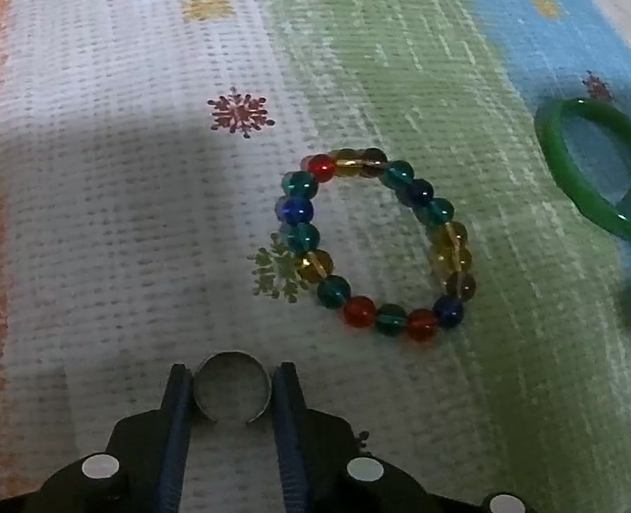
range the striped cloth located at column 107, row 65 to point column 80, row 378: 11.9 cm.
point column 590, row 87/point column 182, row 205 closer to camera: Point column 182, row 205.
spatial distance point column 124, row 160 to point column 571, row 284: 16.5 cm.
distance from camera to the striped cloth located at column 107, row 65: 16.0 cm.
distance from camera to point column 124, row 160: 14.5 cm.
